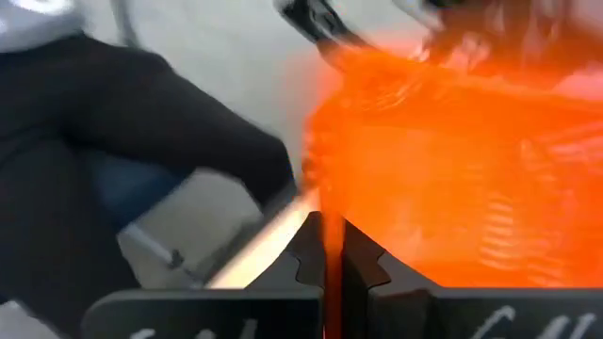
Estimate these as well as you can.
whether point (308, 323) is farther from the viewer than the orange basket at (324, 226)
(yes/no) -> No
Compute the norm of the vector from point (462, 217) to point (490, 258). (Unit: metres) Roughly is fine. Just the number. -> 0.03
